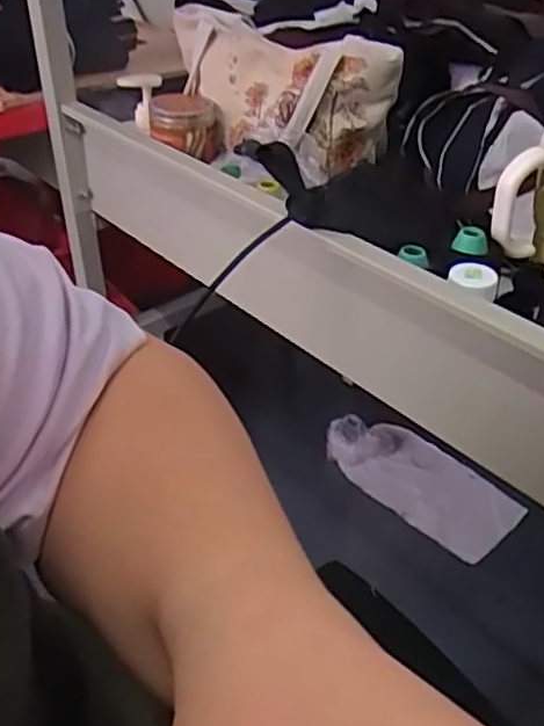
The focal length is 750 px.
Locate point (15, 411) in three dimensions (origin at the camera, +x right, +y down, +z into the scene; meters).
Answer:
(-0.086, 0.016, 0.257)

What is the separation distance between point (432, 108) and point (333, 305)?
0.331 meters

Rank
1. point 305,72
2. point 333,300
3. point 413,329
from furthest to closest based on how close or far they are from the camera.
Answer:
point 305,72, point 333,300, point 413,329

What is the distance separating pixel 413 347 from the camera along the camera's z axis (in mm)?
635

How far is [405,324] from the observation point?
629mm

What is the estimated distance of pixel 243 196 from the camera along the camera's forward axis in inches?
27.57

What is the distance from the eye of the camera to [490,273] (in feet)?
1.985

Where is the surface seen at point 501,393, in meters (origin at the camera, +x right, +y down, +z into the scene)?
(0.179, 0.024, 0.580)

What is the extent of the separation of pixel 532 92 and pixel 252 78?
311mm

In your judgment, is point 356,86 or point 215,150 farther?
point 215,150

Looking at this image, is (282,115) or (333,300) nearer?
(333,300)

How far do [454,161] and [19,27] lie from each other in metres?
0.667

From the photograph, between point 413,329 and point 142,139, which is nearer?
point 413,329

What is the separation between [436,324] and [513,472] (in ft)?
0.438

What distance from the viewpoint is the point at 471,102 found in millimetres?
843

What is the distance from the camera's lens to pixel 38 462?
0.275 metres

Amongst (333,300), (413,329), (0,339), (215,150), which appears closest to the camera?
(0,339)

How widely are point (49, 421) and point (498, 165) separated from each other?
623mm

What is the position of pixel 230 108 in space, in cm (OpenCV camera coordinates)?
(-4.6, -27.9, 81.8)

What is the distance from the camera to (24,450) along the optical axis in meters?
0.265

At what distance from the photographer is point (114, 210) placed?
971 mm

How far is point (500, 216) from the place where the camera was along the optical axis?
71.2 cm

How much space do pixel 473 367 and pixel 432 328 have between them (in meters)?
0.045
